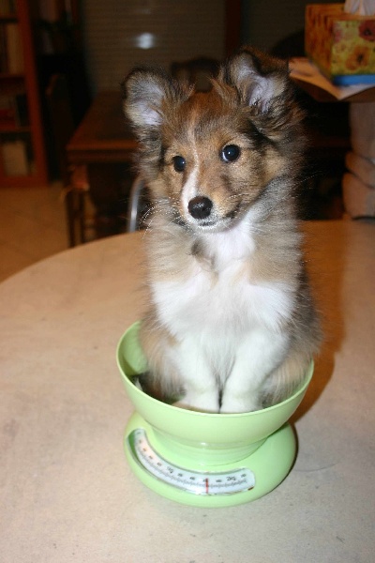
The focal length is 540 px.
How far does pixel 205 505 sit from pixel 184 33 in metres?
4.84

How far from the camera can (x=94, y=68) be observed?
5.19m

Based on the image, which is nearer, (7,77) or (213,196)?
(213,196)

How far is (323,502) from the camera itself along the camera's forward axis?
1.02 meters

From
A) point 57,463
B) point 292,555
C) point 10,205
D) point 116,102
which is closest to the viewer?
point 292,555

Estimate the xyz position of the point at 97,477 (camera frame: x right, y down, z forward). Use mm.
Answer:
(-179, 388, 1080)

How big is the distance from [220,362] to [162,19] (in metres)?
4.59

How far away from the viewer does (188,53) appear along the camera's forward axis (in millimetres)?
5102

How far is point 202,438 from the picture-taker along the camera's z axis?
37.0 inches

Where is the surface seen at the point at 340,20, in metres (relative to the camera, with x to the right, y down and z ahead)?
(0.47, -0.80, 1.68)

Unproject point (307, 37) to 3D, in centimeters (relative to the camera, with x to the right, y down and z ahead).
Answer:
(47, -96, 213)

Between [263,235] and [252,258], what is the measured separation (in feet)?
0.18

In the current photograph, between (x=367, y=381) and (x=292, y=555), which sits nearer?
(x=292, y=555)

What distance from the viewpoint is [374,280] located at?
173 centimetres

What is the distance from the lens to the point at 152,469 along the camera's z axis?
106cm

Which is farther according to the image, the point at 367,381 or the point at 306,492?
the point at 367,381

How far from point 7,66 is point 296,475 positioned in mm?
4575

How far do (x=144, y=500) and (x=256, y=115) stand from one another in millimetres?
758

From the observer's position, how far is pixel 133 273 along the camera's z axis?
1798 millimetres

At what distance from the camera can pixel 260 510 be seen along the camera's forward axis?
1012mm

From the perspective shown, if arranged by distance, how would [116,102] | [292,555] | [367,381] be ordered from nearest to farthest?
[292,555] → [367,381] → [116,102]

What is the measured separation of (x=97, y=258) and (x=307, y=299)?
0.90m

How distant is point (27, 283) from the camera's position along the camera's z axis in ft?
5.71
